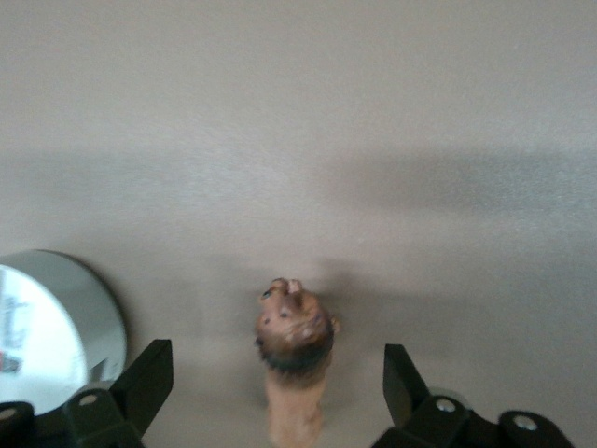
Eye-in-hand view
State the lateral offset of the lion statue at (295,359) with respect to the gripper tips. (in millimetres) No need to be exact.
Right: 8 millimeters
In this wrist-cam shot, should you move up or down to point straight at the lion statue at (295,359)?
Up
